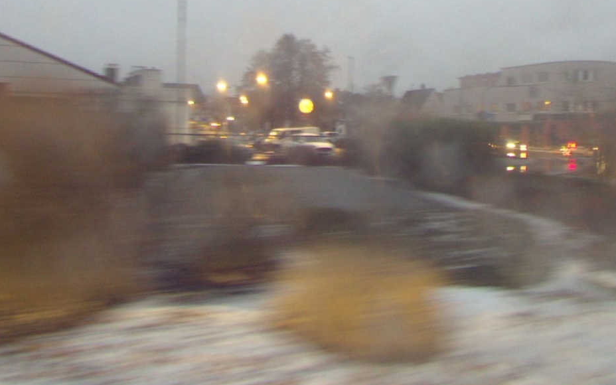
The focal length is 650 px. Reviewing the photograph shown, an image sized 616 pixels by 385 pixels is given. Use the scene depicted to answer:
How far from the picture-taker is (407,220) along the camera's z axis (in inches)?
222

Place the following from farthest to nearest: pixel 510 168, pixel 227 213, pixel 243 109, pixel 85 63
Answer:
pixel 243 109, pixel 85 63, pixel 510 168, pixel 227 213

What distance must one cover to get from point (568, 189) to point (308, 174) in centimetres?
395

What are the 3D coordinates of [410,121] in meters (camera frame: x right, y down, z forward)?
(1.52, -1.02, 9.75)

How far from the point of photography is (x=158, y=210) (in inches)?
195

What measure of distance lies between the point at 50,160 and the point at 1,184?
1.09ft

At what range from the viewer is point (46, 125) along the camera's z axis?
4134 mm

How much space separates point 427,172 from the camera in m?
9.62

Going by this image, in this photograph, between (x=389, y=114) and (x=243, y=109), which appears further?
(x=243, y=109)

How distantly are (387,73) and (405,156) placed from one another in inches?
736

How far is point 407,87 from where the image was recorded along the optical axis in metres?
12.0

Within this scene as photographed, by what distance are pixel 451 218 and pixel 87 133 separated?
10.2 feet

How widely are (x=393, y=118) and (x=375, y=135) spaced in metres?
0.46

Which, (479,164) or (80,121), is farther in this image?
(479,164)

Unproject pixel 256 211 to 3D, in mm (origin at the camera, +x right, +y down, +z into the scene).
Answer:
(-385, 130, 4891)

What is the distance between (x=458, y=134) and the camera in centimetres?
947

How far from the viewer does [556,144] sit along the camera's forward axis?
515 inches

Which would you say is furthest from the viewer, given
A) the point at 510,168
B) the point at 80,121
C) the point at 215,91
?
the point at 215,91

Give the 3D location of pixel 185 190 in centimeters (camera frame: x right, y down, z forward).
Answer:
(-96, -2, 509)

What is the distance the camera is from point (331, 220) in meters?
5.60

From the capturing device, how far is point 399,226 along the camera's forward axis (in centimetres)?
553

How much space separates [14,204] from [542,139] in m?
11.0

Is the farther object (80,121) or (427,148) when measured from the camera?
(427,148)
